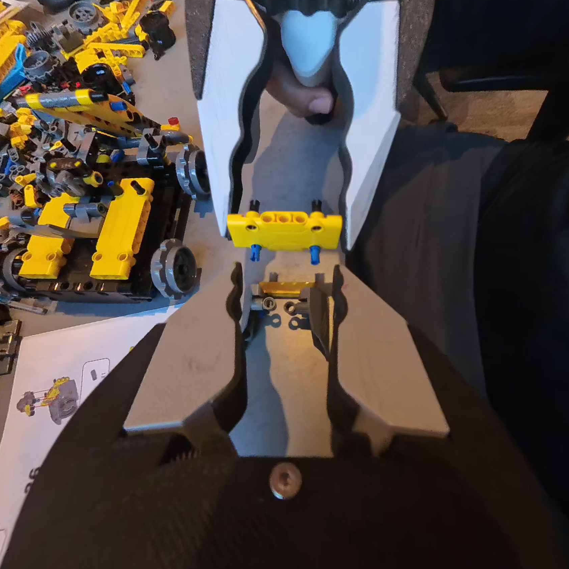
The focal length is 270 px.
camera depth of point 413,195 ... 293 millimeters
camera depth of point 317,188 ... 216 millimeters
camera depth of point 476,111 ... 1071 millimeters
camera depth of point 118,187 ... 181 millimeters
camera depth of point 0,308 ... 203 millimeters
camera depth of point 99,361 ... 184 millimeters
